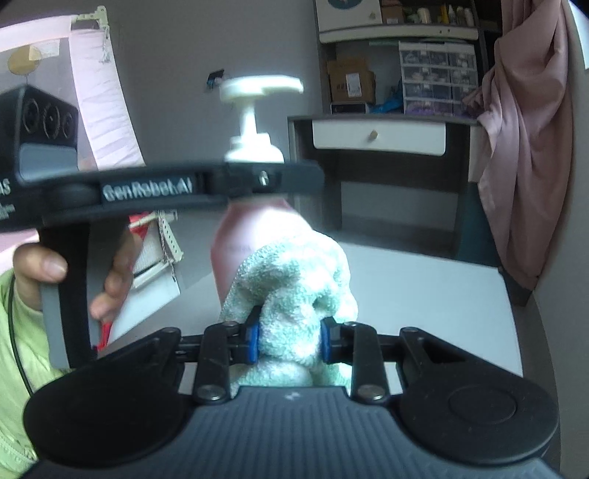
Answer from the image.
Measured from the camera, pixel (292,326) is 106 mm away.
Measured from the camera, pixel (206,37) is 1576 mm away.
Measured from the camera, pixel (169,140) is 2217 mm away.
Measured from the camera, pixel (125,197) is 96 mm away.
